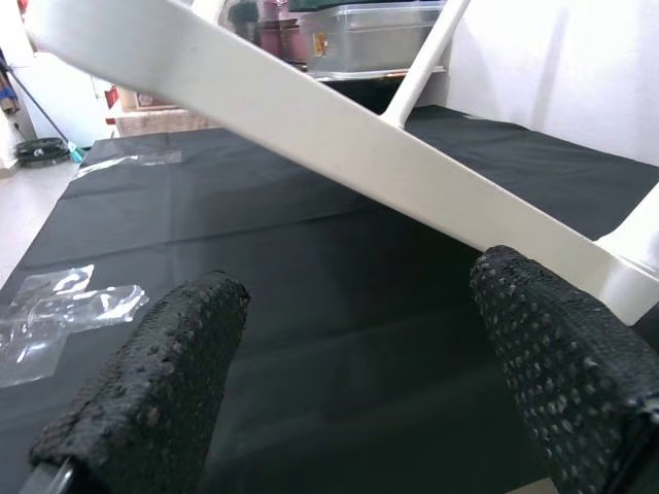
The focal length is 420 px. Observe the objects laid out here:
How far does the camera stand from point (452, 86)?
94.7 cm

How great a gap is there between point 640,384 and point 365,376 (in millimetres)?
207

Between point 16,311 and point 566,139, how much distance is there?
2.652 feet

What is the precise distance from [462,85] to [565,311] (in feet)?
3.143

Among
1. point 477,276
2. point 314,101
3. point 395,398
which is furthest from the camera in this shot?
point 395,398

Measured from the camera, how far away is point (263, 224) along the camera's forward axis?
0.455 meters

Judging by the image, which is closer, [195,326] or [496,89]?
[195,326]

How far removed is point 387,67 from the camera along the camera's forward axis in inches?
35.66

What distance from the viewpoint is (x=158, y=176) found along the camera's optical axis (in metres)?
0.608

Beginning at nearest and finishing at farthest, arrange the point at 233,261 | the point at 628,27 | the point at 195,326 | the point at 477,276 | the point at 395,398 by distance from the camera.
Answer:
the point at 195,326 → the point at 477,276 → the point at 395,398 → the point at 233,261 → the point at 628,27

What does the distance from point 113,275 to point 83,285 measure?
24mm

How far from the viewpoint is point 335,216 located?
46.8cm

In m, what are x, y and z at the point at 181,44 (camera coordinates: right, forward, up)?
(-0.054, 0.150, 0.073)

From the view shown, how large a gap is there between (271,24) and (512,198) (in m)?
1.135

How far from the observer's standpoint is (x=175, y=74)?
0.153 m

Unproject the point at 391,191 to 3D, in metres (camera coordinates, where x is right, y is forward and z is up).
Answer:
(0.028, 0.200, 0.027)

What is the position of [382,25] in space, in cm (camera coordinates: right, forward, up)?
(10.2, 85.8, 46.1)

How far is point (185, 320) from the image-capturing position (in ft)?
0.235

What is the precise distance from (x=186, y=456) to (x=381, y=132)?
0.155m

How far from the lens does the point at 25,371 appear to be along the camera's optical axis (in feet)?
0.869

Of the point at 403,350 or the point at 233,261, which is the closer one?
the point at 403,350

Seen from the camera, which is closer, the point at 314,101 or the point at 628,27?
the point at 314,101

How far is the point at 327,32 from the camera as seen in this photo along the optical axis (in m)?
0.910
